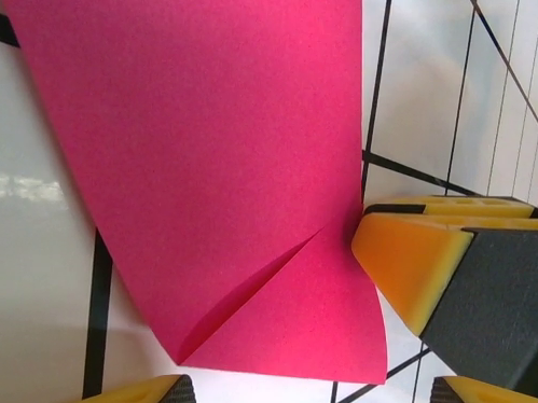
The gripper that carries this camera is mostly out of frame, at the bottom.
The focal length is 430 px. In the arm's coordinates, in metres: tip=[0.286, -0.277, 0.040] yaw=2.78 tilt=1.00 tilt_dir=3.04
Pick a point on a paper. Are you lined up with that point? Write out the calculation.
Paper: at (202, 99)
Where the gripper would land if it went straight down: (219, 357)
Error right in the picture ~ -0.003 m
Error up in the picture ~ 0.063 m
Picture right, in the arm's axes = (cos(yaw), sin(yaw)) = (cos(2.78), sin(2.78)) = (-0.935, 0.354)
Picture up, in the arm's axes = (-sin(yaw), cos(yaw)) = (-0.354, -0.935)
Move = error right * picture right + error up * picture up = -0.003 * (-0.935, 0.354) + 0.063 * (-0.354, -0.935) = (-0.019, -0.060) m
New position = tip + move = (0.286, -0.277) + (-0.019, -0.060) = (0.267, -0.337) m
Length of the move = sqrt((-0.019)**2 + (-0.060)**2) = 0.063 m
Lined up (within 0.02 m)? 0.063 >= 0.02, so no
